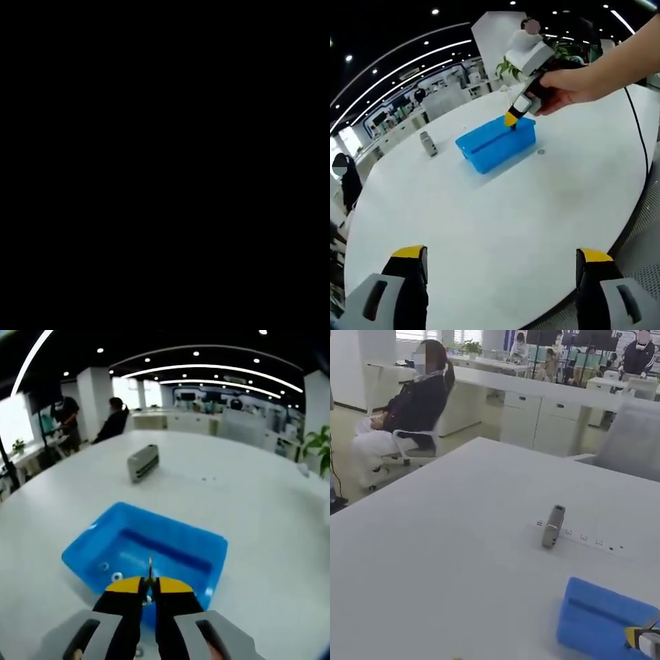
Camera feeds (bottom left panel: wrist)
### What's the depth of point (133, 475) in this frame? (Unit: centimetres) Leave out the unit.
35.4

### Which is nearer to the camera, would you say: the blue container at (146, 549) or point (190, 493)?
blue container at (146, 549)

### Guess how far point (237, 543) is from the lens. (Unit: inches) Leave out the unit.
8.3

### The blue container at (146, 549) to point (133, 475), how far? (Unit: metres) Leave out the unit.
0.205

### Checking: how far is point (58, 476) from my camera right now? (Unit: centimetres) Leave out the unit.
44.7

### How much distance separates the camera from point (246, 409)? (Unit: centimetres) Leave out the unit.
367.3

